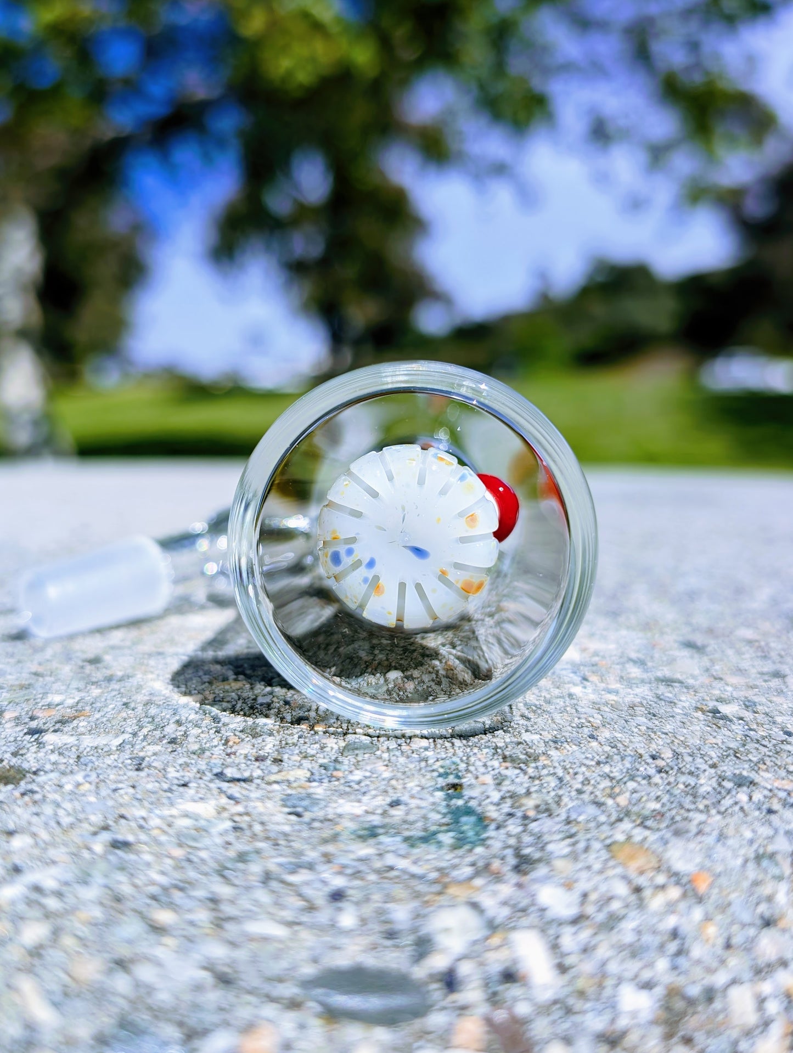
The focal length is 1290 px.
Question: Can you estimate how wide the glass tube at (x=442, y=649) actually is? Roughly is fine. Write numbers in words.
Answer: Five centimetres.

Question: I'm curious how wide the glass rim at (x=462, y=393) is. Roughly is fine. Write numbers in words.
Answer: Five centimetres.

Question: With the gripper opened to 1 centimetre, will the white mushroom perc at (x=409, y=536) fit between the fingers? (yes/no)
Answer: No.

